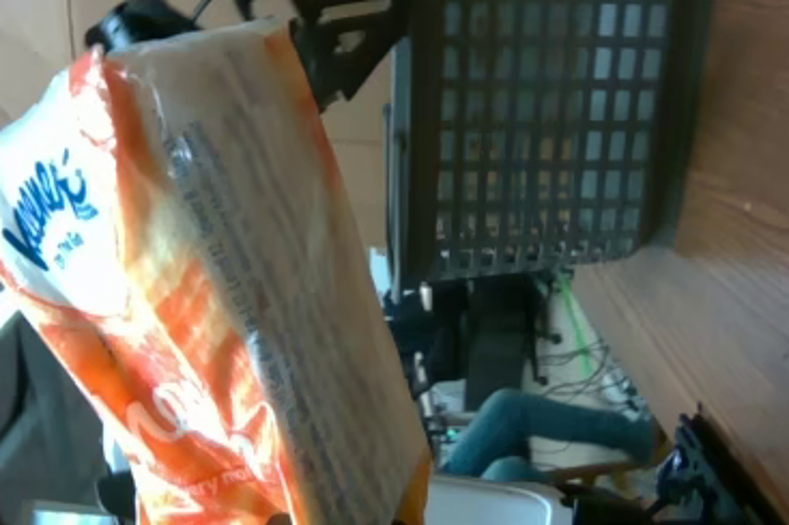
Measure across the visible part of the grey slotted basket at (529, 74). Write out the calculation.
Actual size ≈ 24.7 cm
Edge pixels: (397, 94), (664, 98)
Size in pixels = √((664 - 397)² + (98 - 94)²) = 267 px
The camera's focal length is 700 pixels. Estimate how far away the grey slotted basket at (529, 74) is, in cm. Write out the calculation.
Distance = focal length × actual size / size in pixels = 700 × 24.7 / 267 = 64.8 cm
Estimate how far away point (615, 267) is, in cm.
83.1
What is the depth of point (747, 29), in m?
0.557
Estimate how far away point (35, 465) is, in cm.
401.4
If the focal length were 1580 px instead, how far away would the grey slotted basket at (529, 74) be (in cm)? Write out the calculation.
Distance = focal length × actual size / size in pixels = 1580 × 24.7 / 267 = 146.2 cm
